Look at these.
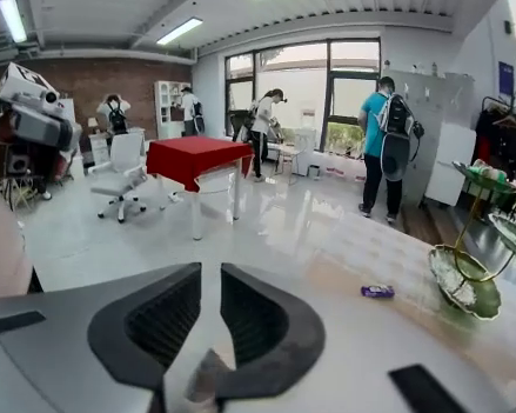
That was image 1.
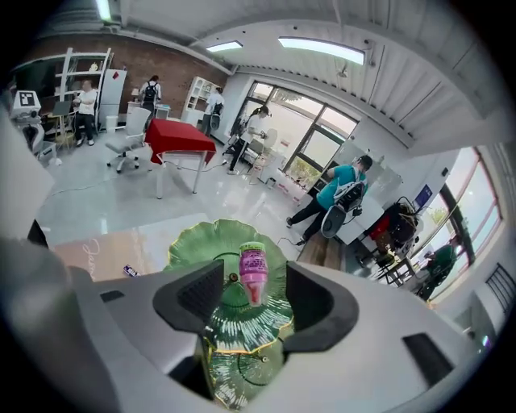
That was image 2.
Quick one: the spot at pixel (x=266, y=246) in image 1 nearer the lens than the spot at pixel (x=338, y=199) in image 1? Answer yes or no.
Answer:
yes
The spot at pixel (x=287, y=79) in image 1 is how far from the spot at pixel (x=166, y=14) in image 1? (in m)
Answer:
2.60
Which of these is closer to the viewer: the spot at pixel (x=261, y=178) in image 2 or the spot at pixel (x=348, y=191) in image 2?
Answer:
spot at pixel (x=348, y=191) in image 2
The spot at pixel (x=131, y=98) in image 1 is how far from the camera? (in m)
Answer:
2.92
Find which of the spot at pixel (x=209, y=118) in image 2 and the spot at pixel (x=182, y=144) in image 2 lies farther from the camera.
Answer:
spot at pixel (x=209, y=118) in image 2
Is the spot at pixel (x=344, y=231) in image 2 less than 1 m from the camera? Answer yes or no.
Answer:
no
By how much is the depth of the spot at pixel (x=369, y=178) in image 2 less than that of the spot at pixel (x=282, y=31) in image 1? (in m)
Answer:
0.76
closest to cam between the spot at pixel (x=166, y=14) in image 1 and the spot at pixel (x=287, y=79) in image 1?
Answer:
spot at pixel (x=166, y=14) in image 1
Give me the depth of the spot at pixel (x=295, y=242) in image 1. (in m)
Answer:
1.68
